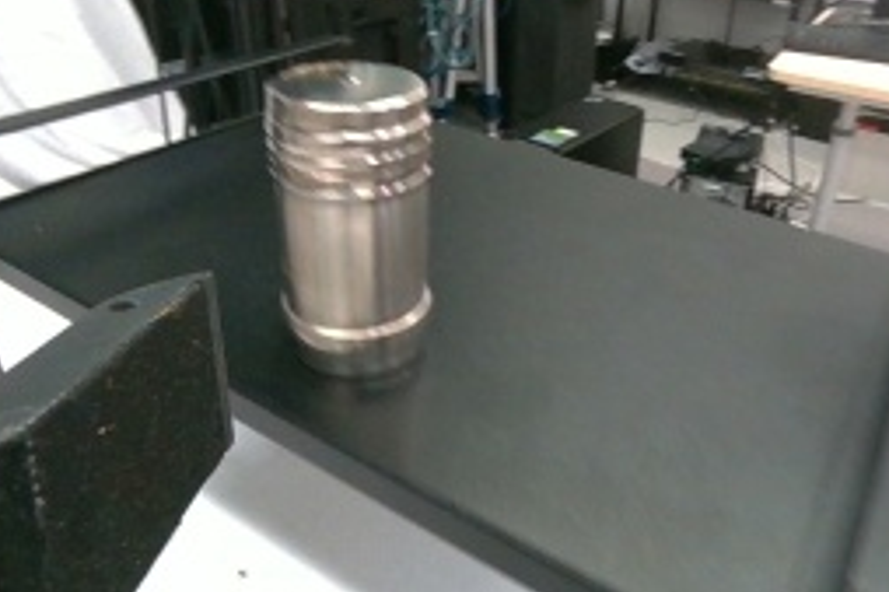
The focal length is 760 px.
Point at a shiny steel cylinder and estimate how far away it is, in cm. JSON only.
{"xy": [344, 106], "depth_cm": 17.9}
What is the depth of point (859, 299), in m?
0.27
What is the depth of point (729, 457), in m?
0.20
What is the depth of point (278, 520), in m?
0.35
